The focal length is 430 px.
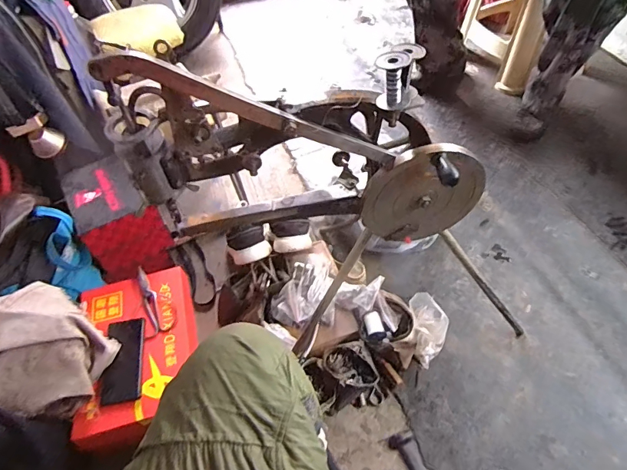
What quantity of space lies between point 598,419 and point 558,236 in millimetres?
426

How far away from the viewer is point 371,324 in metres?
0.830

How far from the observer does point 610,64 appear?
137.6cm

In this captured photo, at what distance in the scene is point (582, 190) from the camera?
112.8 centimetres

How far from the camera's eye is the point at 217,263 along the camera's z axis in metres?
1.020

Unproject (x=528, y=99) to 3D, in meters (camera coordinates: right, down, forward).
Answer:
(0.606, -0.384, 1.243)

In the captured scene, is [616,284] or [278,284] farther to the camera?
[616,284]

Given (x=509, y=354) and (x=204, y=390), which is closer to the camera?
(x=204, y=390)

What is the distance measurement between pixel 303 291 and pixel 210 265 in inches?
11.12

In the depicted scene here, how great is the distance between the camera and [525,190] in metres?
1.133

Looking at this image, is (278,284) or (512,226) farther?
(512,226)

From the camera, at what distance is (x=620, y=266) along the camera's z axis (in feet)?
3.248

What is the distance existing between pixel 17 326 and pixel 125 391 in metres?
0.202

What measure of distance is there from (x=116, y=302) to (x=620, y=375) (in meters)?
0.985

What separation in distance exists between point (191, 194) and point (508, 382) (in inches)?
33.71

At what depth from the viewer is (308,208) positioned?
605 millimetres

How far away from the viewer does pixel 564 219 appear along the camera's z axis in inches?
42.44

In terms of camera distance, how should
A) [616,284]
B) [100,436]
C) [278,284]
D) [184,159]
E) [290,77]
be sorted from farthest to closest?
[290,77] > [616,284] > [278,284] > [100,436] > [184,159]

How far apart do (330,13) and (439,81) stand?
1.948 feet

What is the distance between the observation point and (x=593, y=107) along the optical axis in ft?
4.240

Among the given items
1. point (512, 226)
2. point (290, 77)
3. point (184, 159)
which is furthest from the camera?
point (290, 77)

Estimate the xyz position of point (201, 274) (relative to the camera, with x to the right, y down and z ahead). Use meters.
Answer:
(-0.257, 0.091, 0.980)

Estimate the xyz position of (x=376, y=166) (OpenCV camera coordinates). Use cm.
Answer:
(8.1, -8.9, 56.0)
